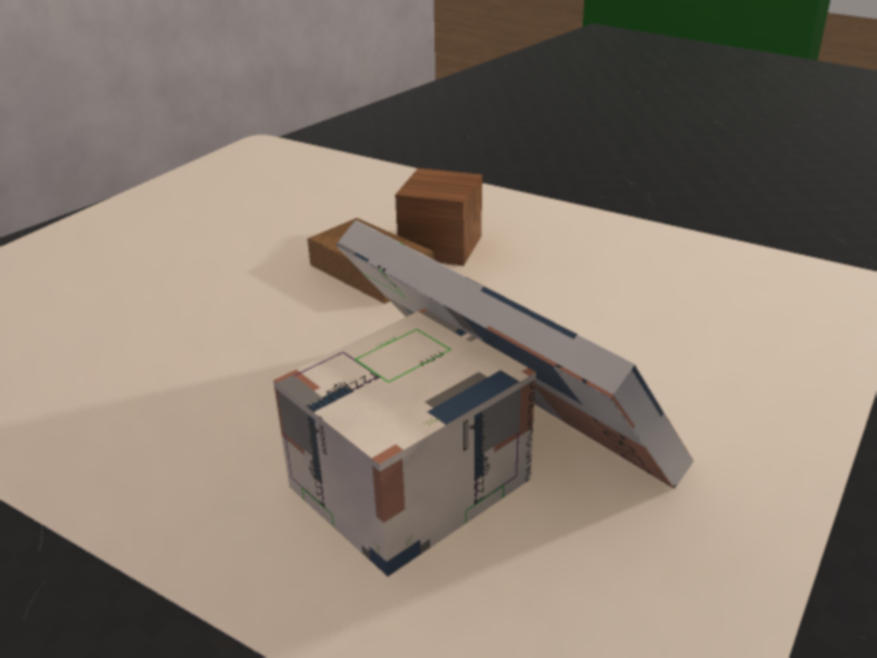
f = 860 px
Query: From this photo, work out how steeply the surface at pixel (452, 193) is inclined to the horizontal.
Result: 1 degree.
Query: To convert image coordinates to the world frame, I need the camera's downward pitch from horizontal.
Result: 33 degrees.
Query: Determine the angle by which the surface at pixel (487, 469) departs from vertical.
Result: 0 degrees.
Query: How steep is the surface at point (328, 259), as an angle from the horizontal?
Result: 90 degrees.
